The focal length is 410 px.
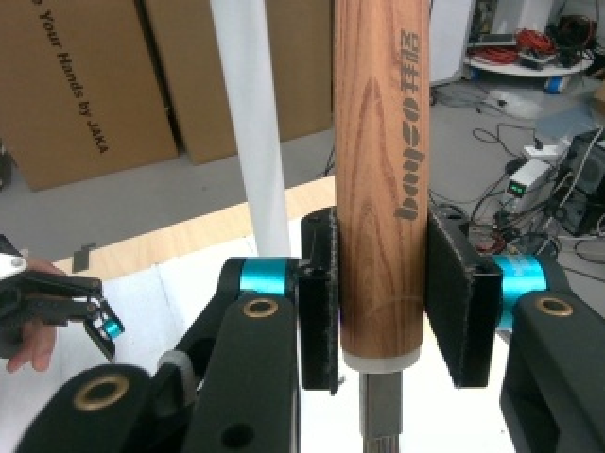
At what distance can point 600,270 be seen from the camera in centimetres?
130.9

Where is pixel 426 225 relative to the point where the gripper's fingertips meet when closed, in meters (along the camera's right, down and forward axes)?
(0.011, -0.007, -0.015)

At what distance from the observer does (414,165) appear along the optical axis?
0.299ft

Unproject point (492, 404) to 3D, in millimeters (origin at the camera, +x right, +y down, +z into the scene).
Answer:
(194, 183, 403)

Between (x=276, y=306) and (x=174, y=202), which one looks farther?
(x=174, y=202)

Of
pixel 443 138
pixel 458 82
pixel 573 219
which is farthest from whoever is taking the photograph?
pixel 458 82

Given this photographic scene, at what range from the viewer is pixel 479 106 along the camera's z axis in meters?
2.23

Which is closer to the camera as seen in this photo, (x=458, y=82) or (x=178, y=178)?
(x=178, y=178)

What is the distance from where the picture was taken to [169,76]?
1685mm

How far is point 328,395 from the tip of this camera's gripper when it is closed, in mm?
348

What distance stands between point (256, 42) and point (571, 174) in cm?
155.1

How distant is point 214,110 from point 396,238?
1869 millimetres

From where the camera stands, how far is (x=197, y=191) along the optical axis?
5.877 feet

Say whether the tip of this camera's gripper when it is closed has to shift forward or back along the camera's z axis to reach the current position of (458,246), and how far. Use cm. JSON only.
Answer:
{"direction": "back", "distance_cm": 3.1}

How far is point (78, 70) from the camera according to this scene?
5.388 ft

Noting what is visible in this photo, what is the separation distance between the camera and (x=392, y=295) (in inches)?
3.71

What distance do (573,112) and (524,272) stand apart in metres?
2.57

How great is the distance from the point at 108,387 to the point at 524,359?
62mm

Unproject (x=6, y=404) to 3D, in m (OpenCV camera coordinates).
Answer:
(-0.305, 0.185, 0.453)

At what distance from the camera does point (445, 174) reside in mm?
1791

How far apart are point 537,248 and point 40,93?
6.289 ft

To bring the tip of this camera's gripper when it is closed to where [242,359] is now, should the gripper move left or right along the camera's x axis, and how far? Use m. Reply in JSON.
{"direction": "left", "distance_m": 0.027}

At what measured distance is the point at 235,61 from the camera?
152 mm

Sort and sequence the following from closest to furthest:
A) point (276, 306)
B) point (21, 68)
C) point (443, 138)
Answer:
1. point (276, 306)
2. point (21, 68)
3. point (443, 138)

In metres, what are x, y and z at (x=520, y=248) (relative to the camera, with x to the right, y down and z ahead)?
(0.765, 0.076, 1.374)

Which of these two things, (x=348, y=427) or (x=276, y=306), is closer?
(x=276, y=306)

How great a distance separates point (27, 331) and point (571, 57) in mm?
2855
